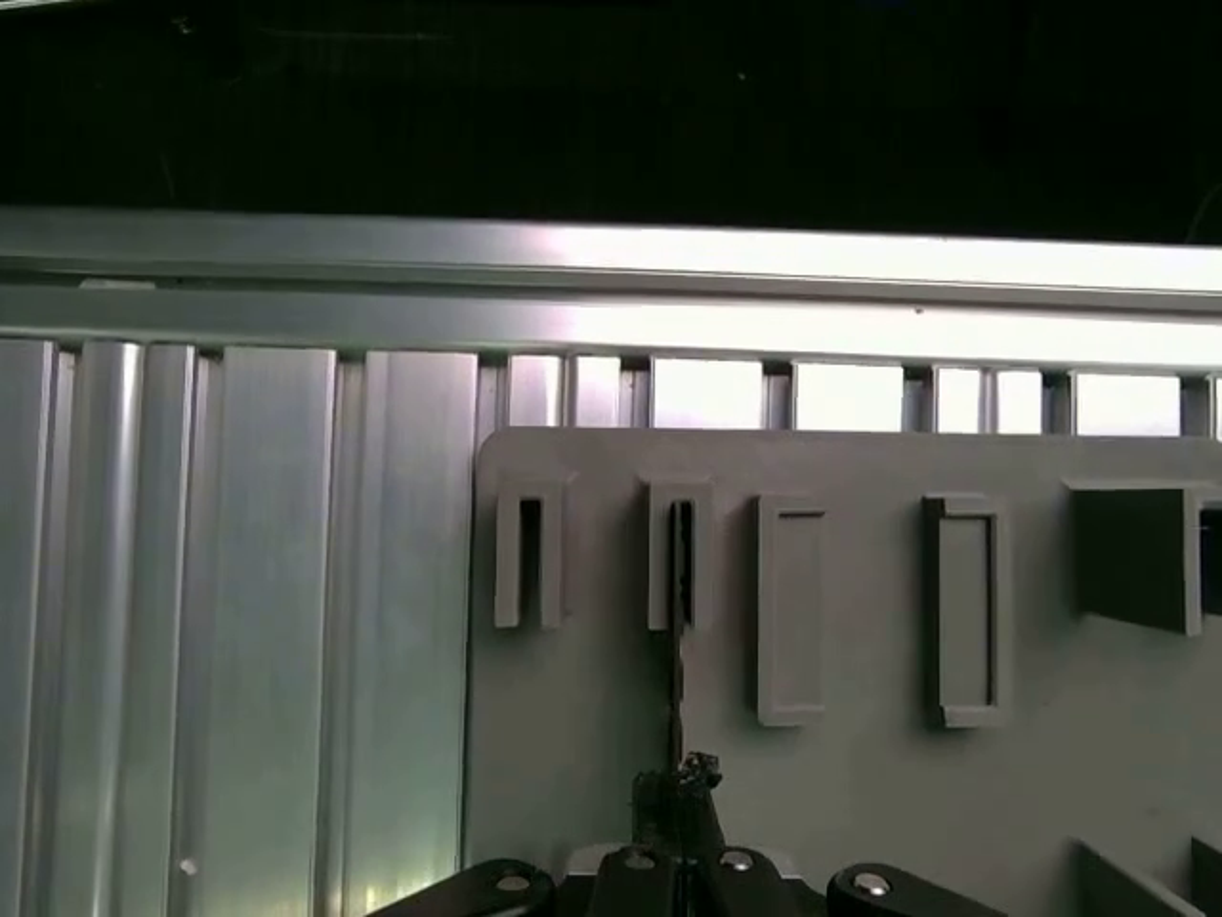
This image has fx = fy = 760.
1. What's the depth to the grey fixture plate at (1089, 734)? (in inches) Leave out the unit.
8.0
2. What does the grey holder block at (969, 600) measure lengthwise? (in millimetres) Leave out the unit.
58
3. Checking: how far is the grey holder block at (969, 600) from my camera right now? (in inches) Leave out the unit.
7.6
